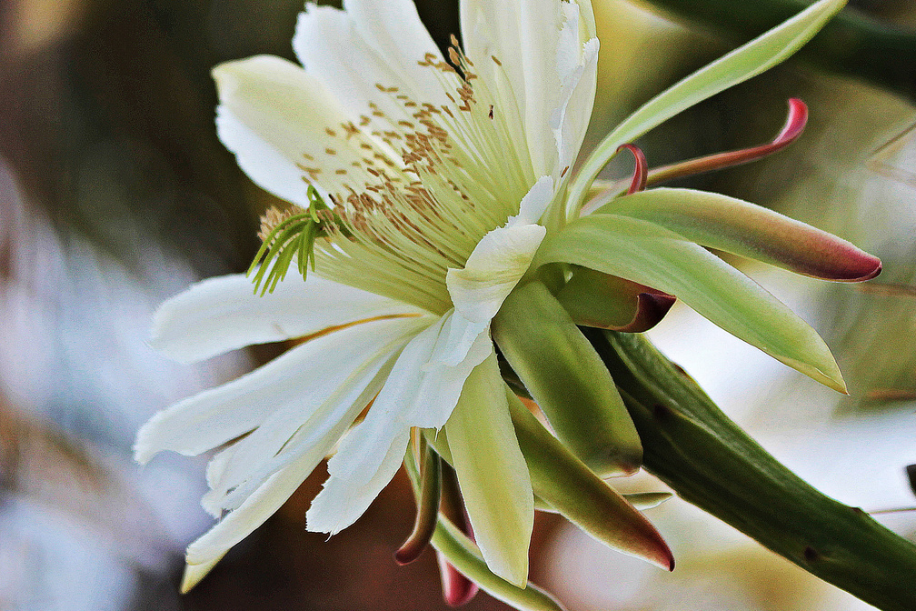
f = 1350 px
### Work out whether the green sepal located at (694, 286) or the white cactus flower located at (452, 245) is the more distant one.
the white cactus flower

### Tell me which of the white petal located at (267, 391) and the green stem segment located at (815, 522) sits nearer to the lens.
the green stem segment

### Give me the range from the camera to the yellow stamen cluster located at (404, 189). (in mm) Roughly is fine.
262 millimetres

